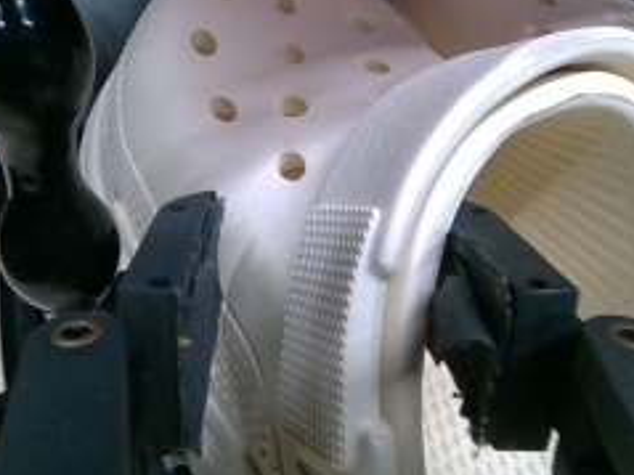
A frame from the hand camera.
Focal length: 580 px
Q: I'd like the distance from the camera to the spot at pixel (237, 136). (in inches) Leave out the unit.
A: 4.4
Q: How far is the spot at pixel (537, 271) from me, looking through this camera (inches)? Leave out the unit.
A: 3.1
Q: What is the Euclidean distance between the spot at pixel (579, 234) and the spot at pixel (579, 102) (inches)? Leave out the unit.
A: 1.7
